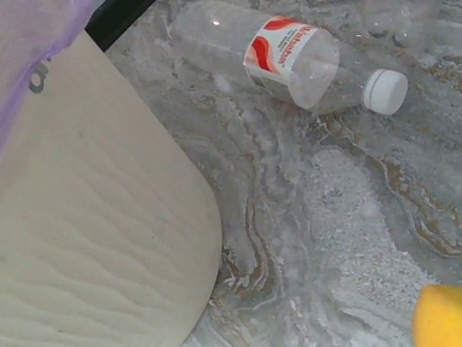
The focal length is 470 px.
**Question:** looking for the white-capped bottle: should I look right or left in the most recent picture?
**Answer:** right

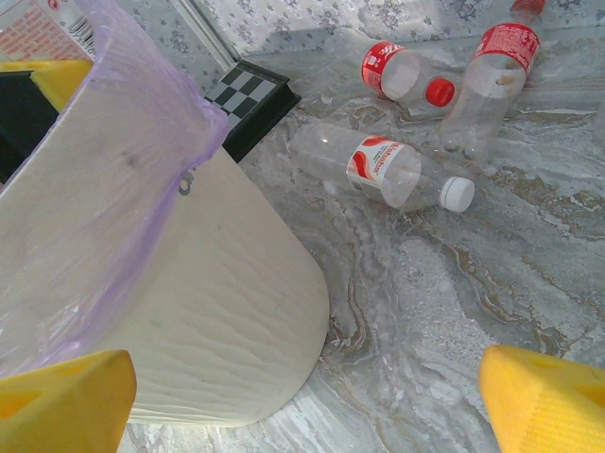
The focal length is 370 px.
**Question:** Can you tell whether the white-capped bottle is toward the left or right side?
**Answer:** right

